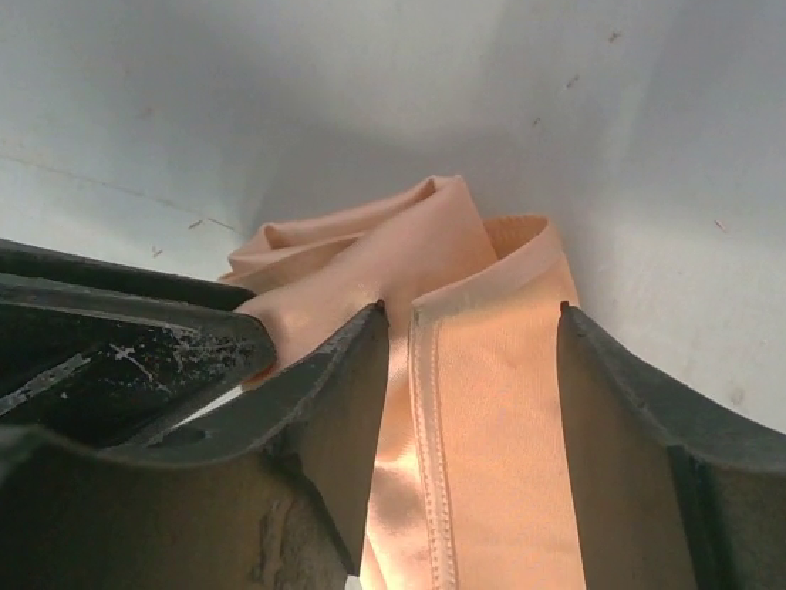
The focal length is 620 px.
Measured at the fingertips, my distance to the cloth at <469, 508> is 3.0 inches.
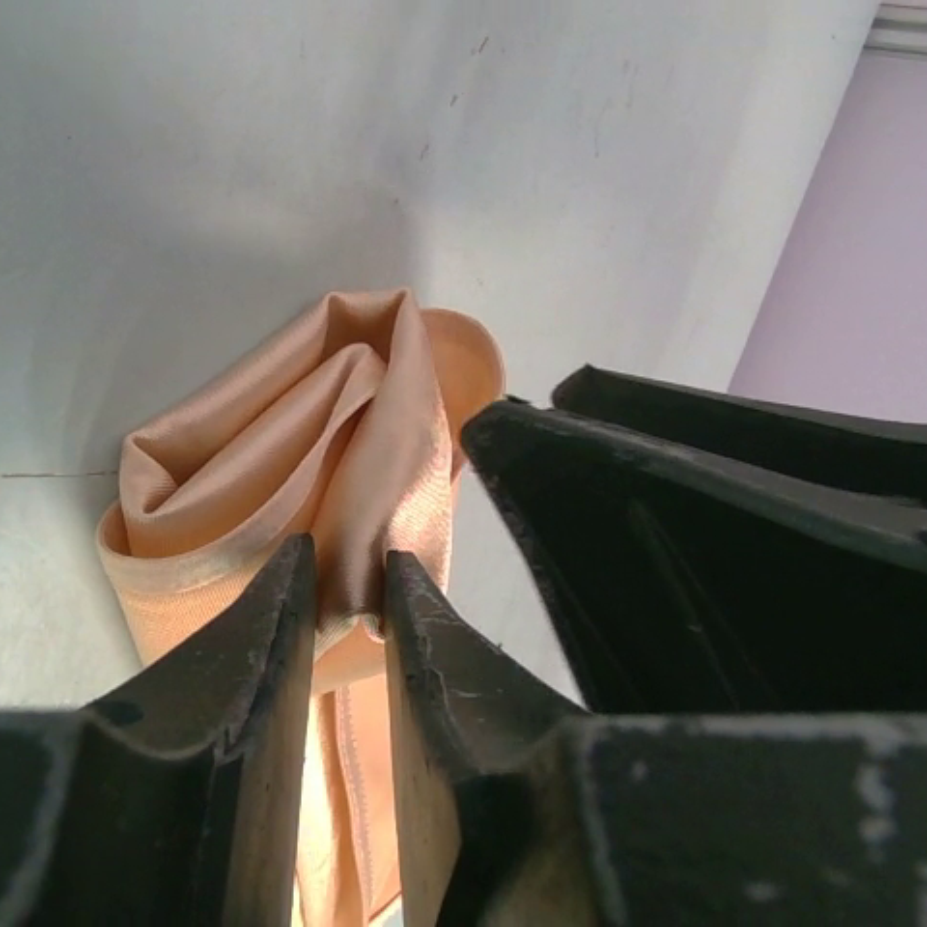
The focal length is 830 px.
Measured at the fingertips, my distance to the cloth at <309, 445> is 1.0 inches.
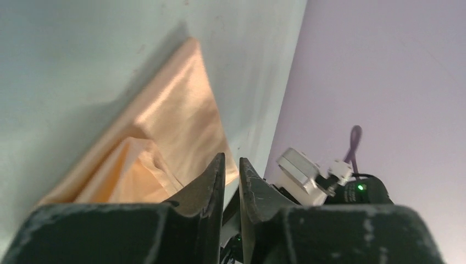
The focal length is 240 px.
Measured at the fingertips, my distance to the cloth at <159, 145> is 3.2 inches.
